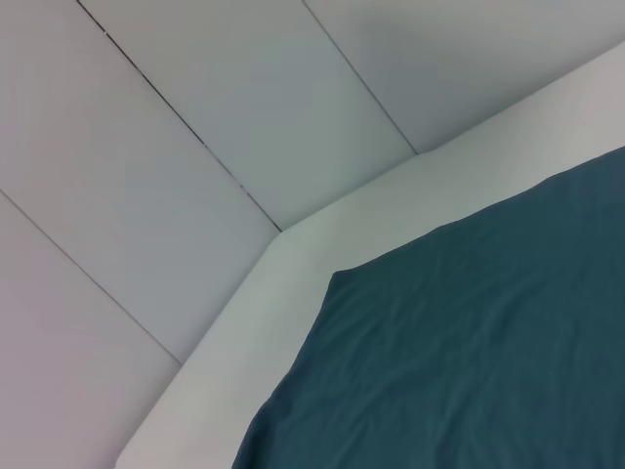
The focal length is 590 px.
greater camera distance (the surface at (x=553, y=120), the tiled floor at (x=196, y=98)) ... The tiled floor at (x=196, y=98)
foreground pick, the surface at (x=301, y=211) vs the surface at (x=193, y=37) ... The surface at (x=193, y=37)
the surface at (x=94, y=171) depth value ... 105.3 centimetres
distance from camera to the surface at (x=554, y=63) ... 84.7 centimetres
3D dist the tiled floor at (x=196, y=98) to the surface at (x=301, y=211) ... 30.5 centimetres
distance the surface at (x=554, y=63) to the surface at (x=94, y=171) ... 76.9 centimetres
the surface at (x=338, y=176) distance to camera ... 113.3 centimetres
